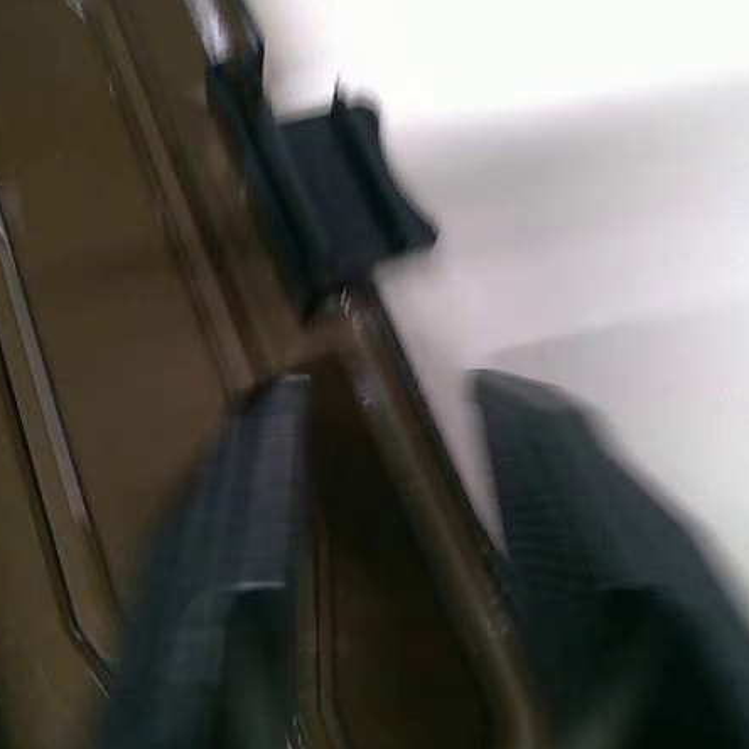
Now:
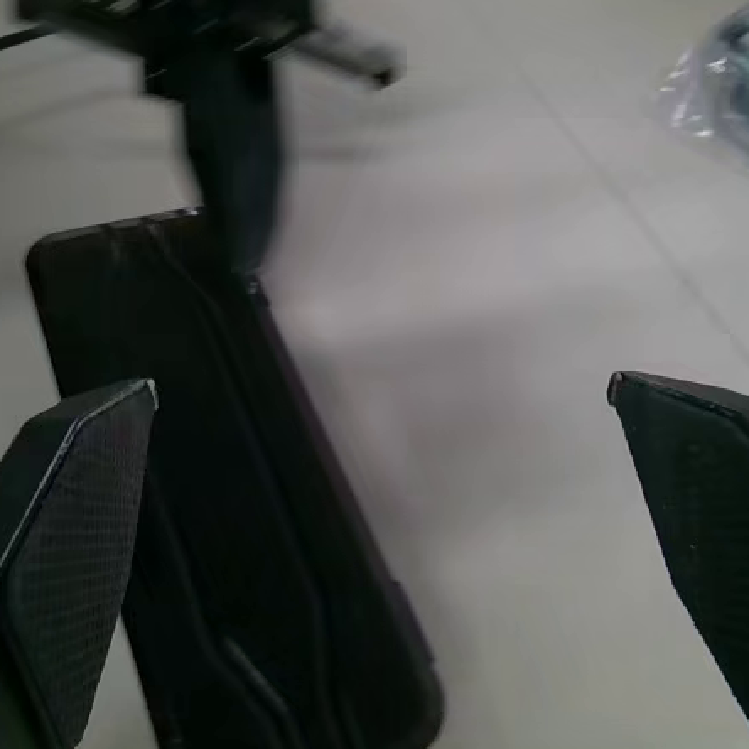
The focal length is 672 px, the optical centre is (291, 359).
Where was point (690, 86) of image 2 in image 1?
out of view
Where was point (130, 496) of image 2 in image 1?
on the gripper
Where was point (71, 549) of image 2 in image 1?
on the gripper
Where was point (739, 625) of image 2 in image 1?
on the gripper
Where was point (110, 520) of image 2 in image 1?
on the gripper
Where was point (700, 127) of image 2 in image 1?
out of view
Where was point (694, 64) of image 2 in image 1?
out of view
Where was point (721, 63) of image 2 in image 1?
out of view
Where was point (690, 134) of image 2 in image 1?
out of view
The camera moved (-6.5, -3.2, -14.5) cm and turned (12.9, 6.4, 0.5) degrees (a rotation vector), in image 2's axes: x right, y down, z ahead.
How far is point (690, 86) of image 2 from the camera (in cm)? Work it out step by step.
In image 1: out of view, so can't triangulate
Depth ≈ 38.8 cm
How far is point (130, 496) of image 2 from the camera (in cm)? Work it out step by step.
In image 1: it moves with the camera, so can't triangulate
Depth ≈ 9.1 cm
